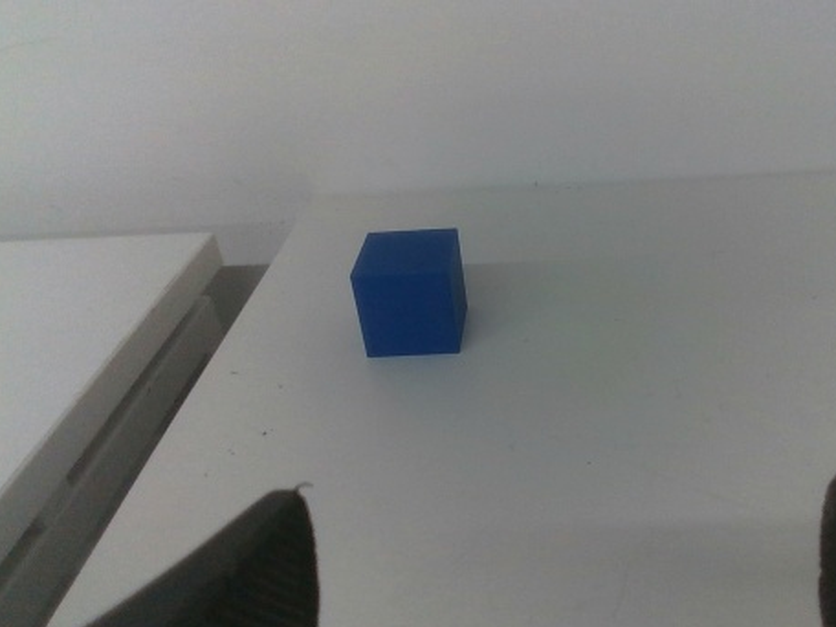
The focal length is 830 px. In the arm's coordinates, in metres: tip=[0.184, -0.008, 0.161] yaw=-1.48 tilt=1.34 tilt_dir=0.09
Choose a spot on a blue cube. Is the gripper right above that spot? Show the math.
Blue cube: at (407, 268)
Going straight down, the gripper lands: below the image
Gap right in the image ~ -0.069 m
Gap up in the image ~ 0.275 m
Image right, in the arm's axes = (cos(yaw), sin(yaw)) = (cos(-1.48), sin(-1.48)) = (0.091, -0.996)
Image up, in the arm's axes = (-sin(yaw), cos(yaw)) = (0.996, 0.091)
Move = gap right * image right + gap up * image up = -0.069 * (0.091, -0.996) + 0.275 * (0.996, 0.091) = (0.268, 0.094) m
Target = tip + move = (0.184, -0.008) + (0.268, 0.094) = (0.452, 0.086) m
Distance to move = sqrt(0.268**2 + 0.094**2) = 0.284 m
Lined up (within 0.02 m)? 0.284 >= 0.02, so no
